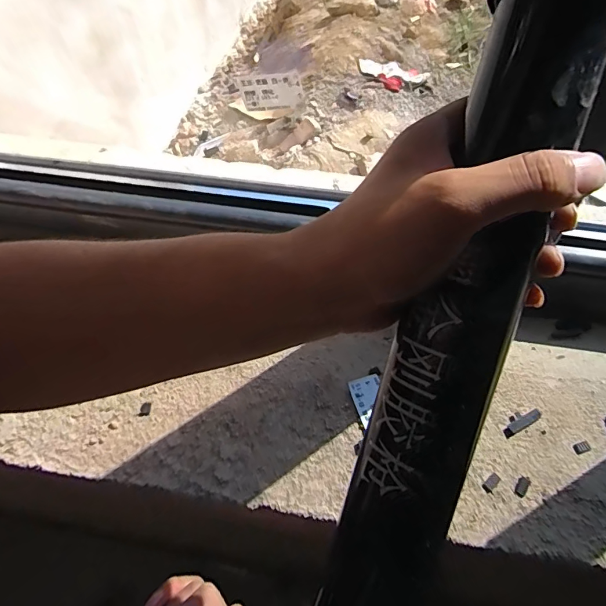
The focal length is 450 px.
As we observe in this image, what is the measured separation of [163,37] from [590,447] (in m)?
2.178

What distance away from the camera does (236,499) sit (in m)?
0.357

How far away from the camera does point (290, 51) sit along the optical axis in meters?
2.199

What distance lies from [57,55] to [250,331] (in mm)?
1628

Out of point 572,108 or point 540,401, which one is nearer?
point 572,108

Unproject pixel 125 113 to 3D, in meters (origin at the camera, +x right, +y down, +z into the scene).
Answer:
(-0.708, -0.762, 1.807)

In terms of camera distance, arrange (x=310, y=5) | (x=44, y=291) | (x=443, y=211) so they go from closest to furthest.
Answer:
(x=443, y=211)
(x=44, y=291)
(x=310, y=5)

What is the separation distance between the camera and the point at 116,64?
1741mm

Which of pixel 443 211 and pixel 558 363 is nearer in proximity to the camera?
pixel 443 211

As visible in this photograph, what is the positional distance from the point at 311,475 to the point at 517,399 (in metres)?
0.187

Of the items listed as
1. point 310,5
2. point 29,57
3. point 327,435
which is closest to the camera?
point 327,435

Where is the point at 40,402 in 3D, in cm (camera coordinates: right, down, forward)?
(-15.9, 6.0, 29.1)

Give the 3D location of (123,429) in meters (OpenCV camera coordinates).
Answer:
(-0.148, 0.104, 0.391)

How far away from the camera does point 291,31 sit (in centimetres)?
228.2

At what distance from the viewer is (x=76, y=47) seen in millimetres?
1496

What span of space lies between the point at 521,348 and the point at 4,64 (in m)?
1.537

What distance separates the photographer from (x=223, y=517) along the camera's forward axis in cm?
87.4

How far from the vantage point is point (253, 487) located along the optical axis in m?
0.360

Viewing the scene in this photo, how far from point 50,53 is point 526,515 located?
1704mm

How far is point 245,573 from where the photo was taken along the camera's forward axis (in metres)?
0.770

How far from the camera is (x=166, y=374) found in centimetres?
26.4

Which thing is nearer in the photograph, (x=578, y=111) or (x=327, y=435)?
(x=578, y=111)

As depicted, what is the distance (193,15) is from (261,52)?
0.448 meters
